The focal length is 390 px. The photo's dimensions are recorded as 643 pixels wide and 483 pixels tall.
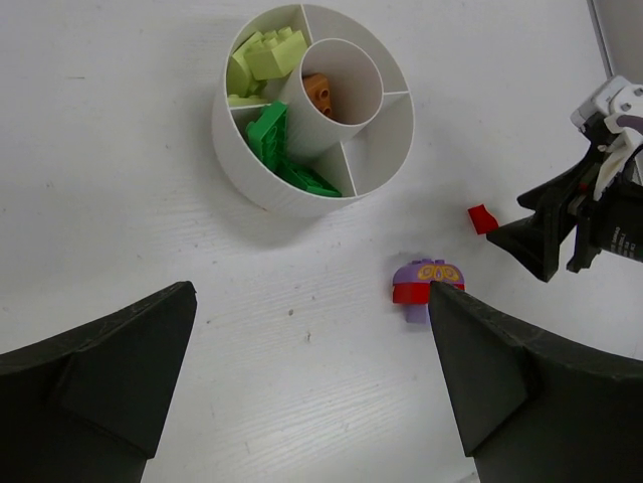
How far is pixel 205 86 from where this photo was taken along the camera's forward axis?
1.127 feet

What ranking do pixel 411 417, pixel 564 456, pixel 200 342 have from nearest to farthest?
pixel 564 456 → pixel 200 342 → pixel 411 417

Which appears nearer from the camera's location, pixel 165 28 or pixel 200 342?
pixel 200 342

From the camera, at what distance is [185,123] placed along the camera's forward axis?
33.2 cm

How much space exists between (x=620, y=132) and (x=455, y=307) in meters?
0.25

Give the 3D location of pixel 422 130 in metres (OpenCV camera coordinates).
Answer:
(0.109, -0.129, 0.434)

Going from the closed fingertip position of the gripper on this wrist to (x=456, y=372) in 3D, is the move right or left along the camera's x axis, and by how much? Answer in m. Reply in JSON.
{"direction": "right", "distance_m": 0.046}

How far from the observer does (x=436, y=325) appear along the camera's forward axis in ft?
0.46

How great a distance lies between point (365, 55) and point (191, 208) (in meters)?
0.18

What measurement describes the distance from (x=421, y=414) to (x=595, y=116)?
0.969 ft

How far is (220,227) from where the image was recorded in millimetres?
332

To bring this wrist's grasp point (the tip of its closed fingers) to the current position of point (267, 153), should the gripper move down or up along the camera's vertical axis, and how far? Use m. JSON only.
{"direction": "up", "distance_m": 0.082}

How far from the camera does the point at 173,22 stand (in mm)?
340

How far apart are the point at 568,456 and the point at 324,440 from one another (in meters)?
0.31

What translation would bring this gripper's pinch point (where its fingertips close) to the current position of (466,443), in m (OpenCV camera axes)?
(0.047, 0.040, -0.037)

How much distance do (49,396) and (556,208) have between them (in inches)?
13.52

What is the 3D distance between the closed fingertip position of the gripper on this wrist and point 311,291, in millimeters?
209

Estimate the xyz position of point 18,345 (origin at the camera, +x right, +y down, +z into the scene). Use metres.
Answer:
(-0.210, 0.068, 0.267)

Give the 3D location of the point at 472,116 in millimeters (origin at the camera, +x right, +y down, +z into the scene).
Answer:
(177, -156, 468)

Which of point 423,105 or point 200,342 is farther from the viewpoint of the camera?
point 423,105

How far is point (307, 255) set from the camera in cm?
36.0

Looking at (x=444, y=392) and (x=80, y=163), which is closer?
(x=80, y=163)

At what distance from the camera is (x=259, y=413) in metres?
0.32

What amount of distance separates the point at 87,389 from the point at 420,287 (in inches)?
12.38

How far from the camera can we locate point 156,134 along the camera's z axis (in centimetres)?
32.2

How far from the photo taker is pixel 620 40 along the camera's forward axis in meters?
0.64

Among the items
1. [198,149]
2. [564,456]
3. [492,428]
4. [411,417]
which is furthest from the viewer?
[411,417]
